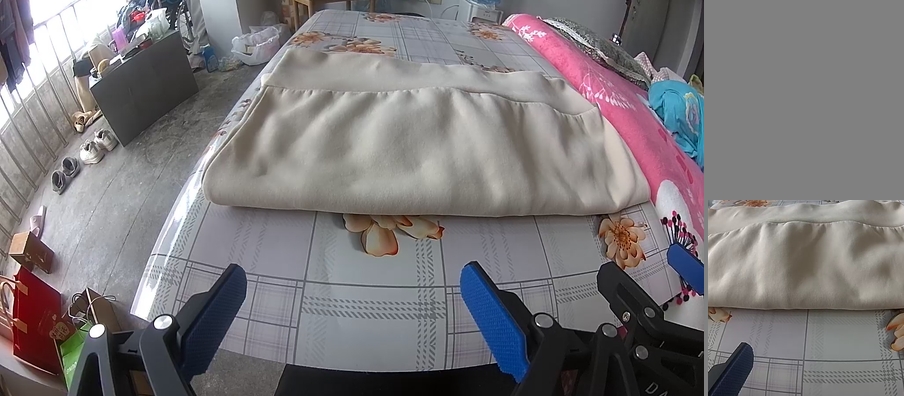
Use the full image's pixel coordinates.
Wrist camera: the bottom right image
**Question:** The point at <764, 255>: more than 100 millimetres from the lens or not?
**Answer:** yes

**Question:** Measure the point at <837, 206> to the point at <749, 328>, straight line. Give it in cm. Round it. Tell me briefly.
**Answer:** Straight-line distance, the point at <837, 206> to the point at <749, 328>: 25 centimetres.

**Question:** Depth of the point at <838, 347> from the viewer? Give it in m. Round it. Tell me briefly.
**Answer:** In camera coordinates, the point at <838, 347> has a depth of 0.20 metres.

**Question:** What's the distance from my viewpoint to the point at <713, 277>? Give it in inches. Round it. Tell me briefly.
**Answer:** Measured from the camera, the point at <713, 277> is 10 inches away.

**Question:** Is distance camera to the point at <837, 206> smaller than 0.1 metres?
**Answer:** no

